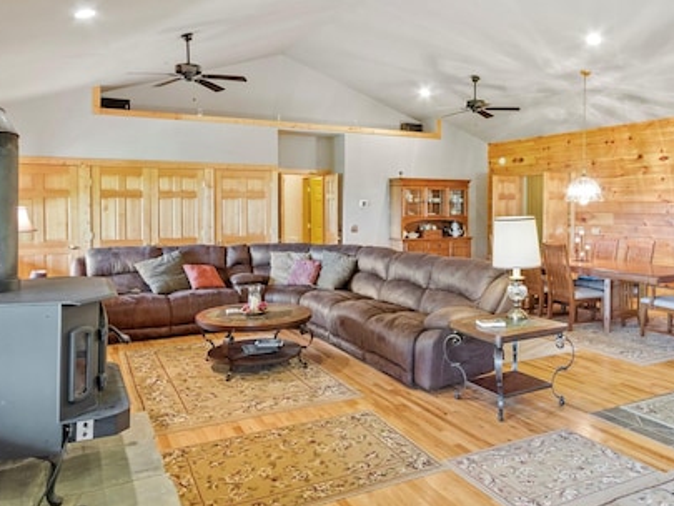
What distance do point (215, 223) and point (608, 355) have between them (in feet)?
17.2

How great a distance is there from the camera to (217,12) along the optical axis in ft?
15.4

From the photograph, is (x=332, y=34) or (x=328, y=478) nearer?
(x=328, y=478)

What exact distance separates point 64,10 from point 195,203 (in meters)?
4.33

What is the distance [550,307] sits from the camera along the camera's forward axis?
21.2 ft

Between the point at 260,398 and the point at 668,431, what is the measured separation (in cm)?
269

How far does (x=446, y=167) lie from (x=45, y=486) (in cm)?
815

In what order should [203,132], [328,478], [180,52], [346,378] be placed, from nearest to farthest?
[328,478]
[346,378]
[180,52]
[203,132]

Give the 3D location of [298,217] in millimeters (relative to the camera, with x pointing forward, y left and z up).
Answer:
(10601, 706, 707)

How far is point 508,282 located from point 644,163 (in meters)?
4.02

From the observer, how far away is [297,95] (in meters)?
8.55

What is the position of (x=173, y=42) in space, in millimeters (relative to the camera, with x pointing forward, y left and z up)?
(5440, 1598, 2083)

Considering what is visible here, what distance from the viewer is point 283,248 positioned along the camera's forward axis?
7190mm

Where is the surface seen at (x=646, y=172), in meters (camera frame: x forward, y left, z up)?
(6.99, -4.05, 1.06)

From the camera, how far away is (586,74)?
6099 millimetres

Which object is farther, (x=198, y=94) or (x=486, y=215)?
(x=486, y=215)

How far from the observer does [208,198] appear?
25.9 feet

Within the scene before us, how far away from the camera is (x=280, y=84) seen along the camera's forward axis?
8.42m

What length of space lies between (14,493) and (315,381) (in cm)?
241

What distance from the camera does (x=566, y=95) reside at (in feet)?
22.7

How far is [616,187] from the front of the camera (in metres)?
7.42

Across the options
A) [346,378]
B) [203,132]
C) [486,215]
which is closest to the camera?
[346,378]

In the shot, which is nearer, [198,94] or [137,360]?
[137,360]
